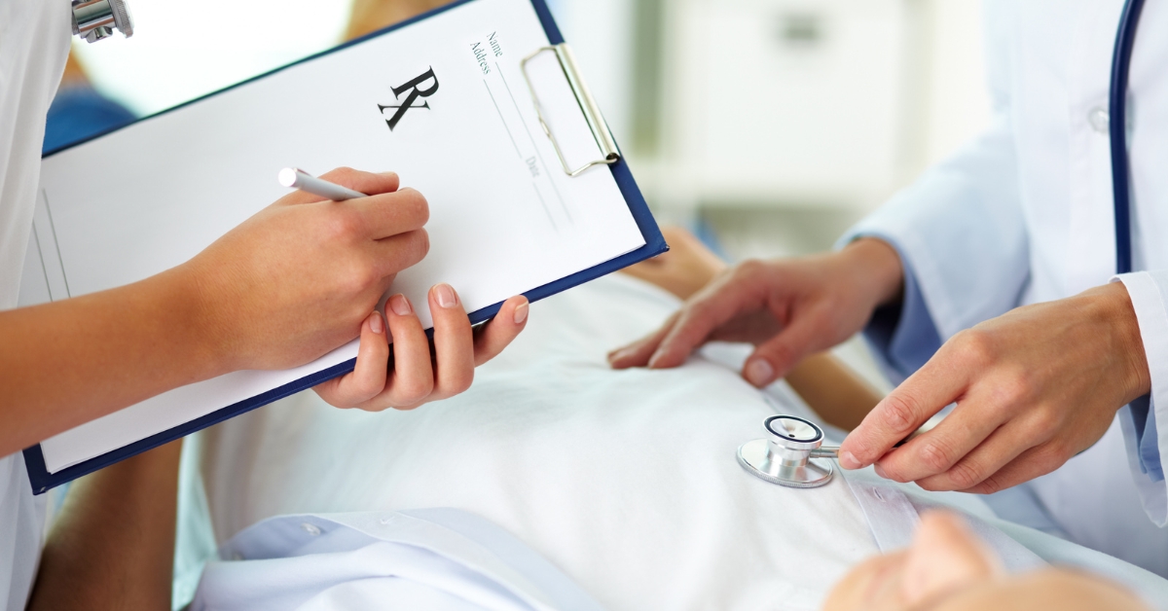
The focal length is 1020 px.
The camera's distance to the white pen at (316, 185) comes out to eighteen inches.
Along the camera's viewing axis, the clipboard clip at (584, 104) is twenty-two inches out.
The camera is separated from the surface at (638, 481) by twenty inches.
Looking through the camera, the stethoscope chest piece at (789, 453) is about twenty inches away.
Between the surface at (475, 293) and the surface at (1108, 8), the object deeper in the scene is the surface at (1108, 8).
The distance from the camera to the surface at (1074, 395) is twenty inches.
